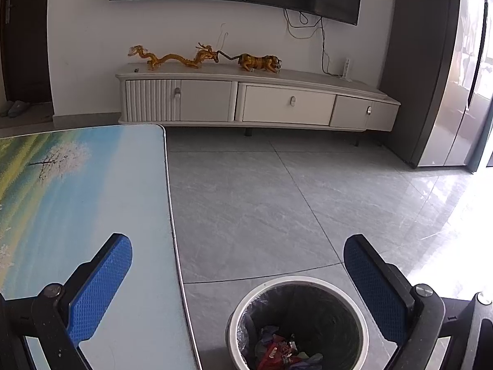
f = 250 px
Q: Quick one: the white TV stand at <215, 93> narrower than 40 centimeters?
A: yes
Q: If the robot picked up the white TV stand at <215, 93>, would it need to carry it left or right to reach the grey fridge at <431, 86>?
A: right
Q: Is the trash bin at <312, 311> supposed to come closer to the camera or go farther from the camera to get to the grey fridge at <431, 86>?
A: farther
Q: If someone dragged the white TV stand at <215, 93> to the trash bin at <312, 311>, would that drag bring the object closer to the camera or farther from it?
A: closer
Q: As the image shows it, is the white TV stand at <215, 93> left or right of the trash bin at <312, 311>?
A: left
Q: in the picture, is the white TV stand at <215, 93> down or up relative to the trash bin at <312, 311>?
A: up
